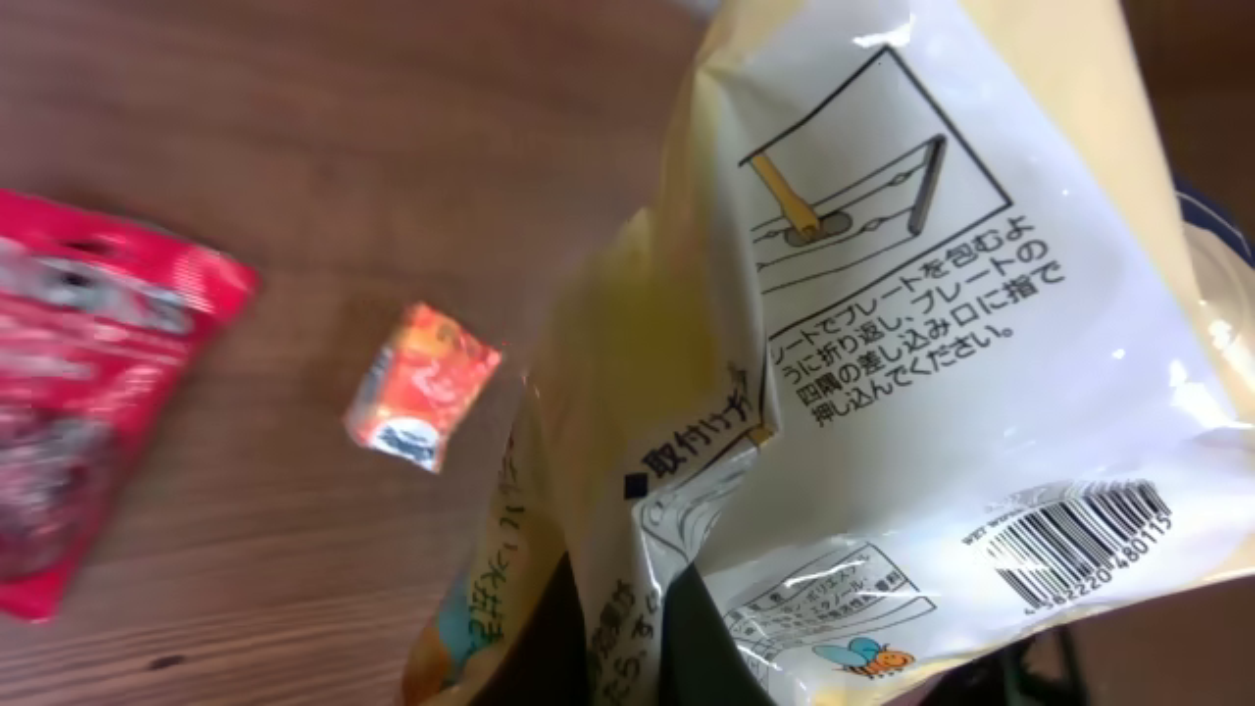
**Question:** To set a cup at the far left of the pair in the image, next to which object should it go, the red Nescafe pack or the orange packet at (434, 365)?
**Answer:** the red Nescafe pack

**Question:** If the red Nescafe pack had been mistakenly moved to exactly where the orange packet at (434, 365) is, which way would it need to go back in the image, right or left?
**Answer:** left

